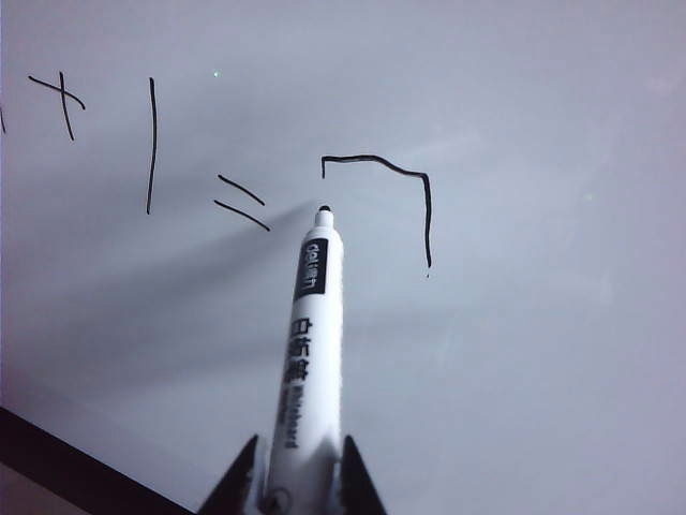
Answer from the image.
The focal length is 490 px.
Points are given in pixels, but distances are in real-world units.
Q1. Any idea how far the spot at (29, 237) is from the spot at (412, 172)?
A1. about 247 mm

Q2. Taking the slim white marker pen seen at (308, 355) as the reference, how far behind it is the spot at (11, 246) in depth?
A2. about 192 mm

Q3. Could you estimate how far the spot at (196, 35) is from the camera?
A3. about 194 mm

